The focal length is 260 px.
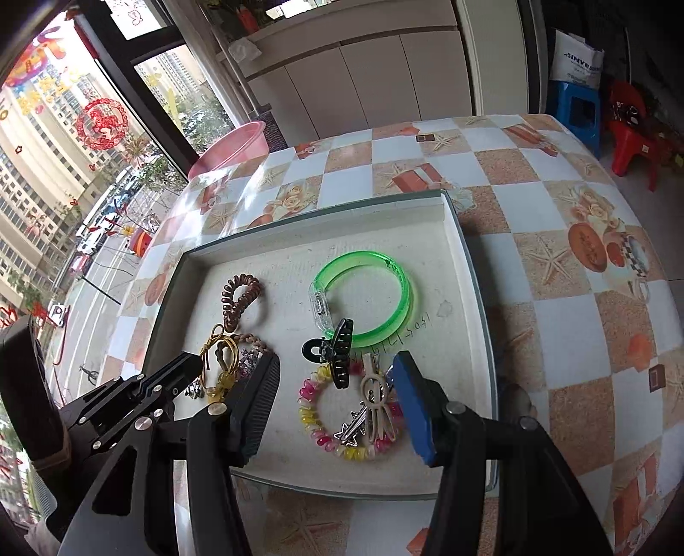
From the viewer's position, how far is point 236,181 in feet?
1.310

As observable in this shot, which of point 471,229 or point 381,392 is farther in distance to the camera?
point 471,229

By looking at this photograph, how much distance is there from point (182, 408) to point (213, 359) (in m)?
0.063

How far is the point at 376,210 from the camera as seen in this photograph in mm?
216

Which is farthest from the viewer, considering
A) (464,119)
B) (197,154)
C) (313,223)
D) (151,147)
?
(197,154)

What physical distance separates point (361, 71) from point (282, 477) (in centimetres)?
142.9

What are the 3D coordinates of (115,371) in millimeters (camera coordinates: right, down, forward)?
(-305, 110, 257)

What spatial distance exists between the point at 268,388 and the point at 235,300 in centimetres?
16.6

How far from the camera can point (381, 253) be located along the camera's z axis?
0.714 ft

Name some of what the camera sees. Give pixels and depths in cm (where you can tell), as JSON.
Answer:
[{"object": "green bangle", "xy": [372, 290]}, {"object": "tray", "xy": [469, 279], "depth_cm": 15.3}, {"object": "bead bracelet", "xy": [308, 414]}]

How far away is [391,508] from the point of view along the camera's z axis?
0.120 meters

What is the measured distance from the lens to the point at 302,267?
239mm

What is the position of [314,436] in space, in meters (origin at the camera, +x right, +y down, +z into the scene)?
(-0.013, 0.093, 0.151)

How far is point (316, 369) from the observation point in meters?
0.183

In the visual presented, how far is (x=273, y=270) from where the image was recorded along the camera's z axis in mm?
250

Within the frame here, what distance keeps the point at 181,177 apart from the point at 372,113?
101.5 cm

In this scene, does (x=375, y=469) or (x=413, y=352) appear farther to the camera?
(x=413, y=352)

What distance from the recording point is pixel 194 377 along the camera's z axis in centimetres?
17.4
